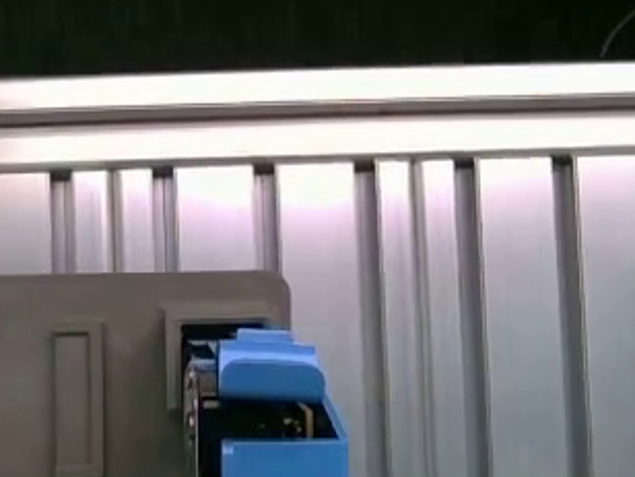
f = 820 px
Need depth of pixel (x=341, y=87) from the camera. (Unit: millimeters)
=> The depth is 328 mm.
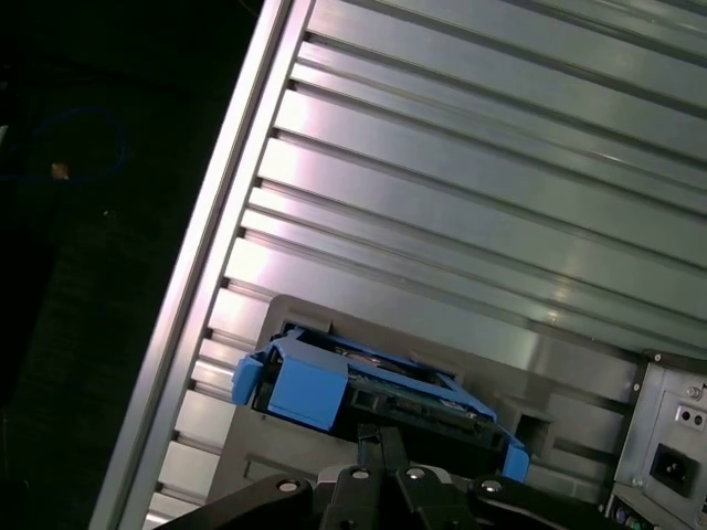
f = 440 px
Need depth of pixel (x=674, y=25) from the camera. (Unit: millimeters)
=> The depth is 339 mm.
